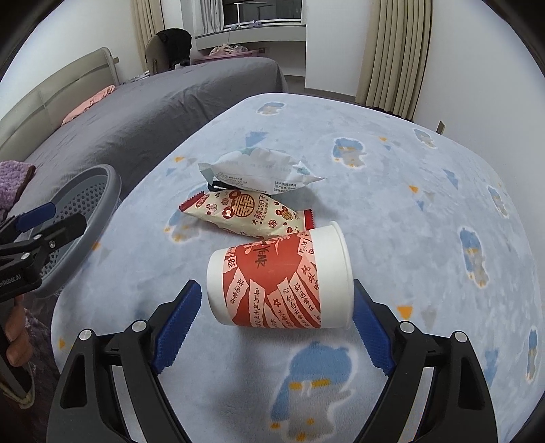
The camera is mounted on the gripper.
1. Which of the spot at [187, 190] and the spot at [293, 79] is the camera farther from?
The spot at [293, 79].
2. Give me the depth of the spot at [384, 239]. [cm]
18.9 centimetres.
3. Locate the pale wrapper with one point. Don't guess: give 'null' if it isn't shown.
[259, 167]
